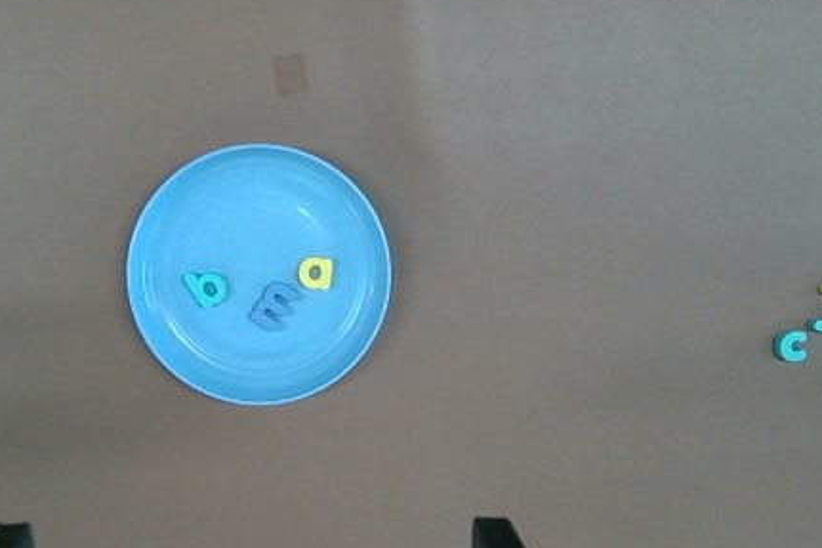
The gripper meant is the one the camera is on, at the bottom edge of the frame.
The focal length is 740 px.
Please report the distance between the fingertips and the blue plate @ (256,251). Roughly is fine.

41 cm.

